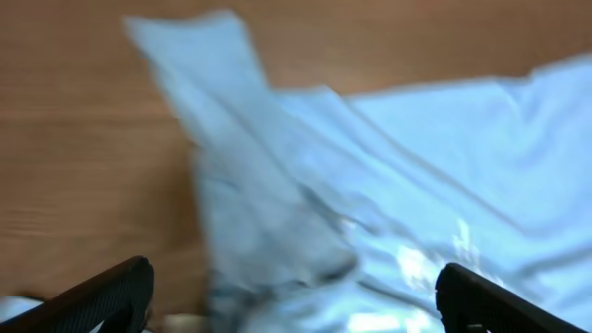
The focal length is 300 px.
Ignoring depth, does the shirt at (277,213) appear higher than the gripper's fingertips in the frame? Yes
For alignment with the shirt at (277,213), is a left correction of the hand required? Yes
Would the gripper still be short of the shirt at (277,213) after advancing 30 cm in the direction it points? No
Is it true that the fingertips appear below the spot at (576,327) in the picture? No
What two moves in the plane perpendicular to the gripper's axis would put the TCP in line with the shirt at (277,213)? 1.4 cm left, 6.4 cm down
